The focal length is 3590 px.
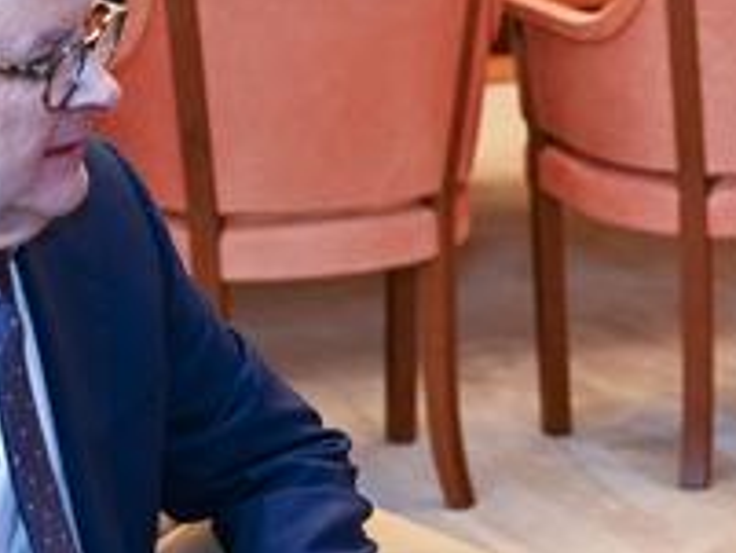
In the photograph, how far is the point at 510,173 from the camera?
745cm

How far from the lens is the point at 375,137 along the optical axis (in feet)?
16.6

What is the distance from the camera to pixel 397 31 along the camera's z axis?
197 inches

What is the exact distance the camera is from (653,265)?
22.0 ft

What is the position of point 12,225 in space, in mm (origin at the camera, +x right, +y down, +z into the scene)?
(-243, -35, 2494)

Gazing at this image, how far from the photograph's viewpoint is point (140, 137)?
199 inches

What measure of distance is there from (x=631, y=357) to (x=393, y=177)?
105 cm

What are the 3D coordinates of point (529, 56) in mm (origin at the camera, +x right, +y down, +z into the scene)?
(250, -341, 5582)

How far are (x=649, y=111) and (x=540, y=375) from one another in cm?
56

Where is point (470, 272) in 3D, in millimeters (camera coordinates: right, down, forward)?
(189, -7, 6657)

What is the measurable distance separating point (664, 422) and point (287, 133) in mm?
954

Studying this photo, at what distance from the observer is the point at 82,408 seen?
8.63ft

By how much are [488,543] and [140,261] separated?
7.87 ft

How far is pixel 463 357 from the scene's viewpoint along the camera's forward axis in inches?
239

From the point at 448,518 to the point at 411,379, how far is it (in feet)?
1.30

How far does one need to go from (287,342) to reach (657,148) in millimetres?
1149

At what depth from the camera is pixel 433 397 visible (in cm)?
527

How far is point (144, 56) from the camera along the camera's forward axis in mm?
5019
